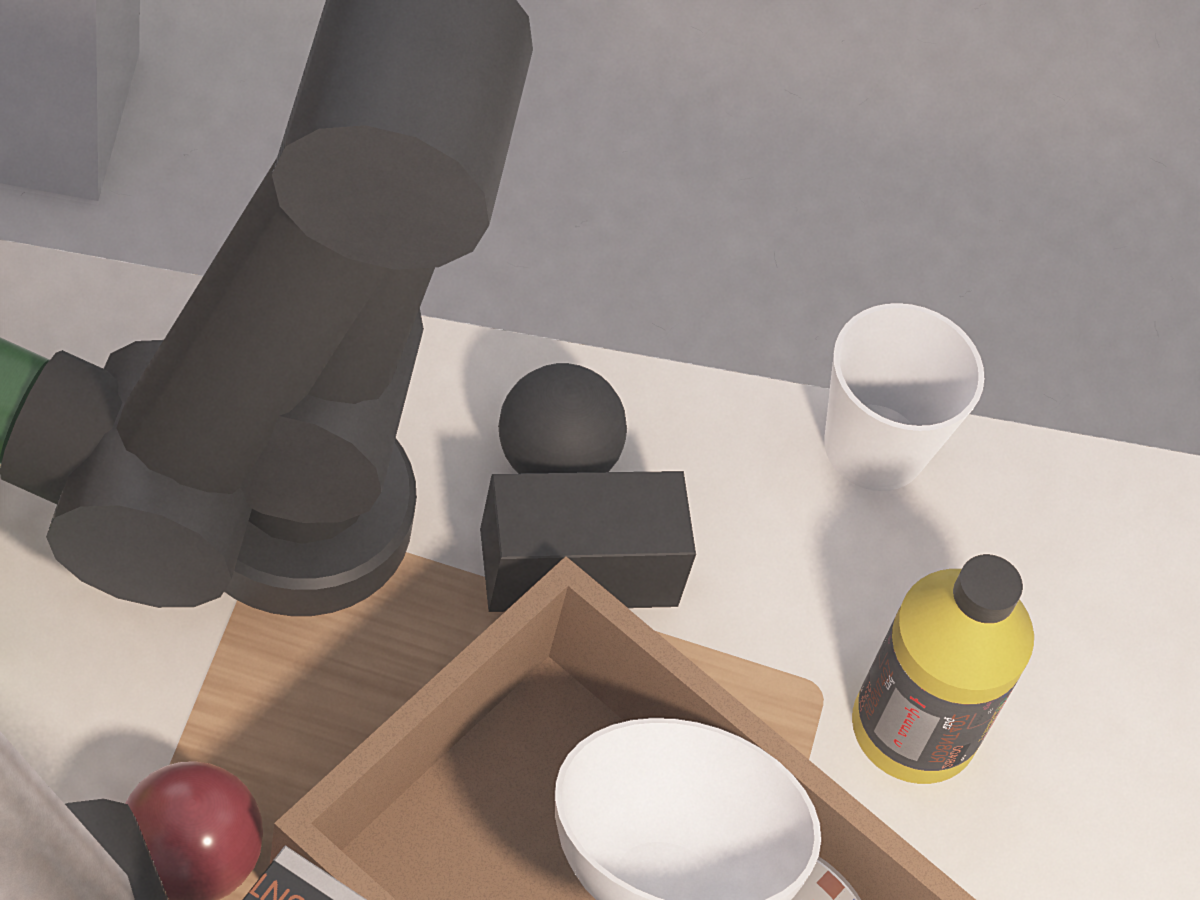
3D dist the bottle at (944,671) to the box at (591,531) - 0.19 m
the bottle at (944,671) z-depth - 1.29 m
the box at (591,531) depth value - 1.36 m
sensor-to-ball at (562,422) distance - 1.39 m
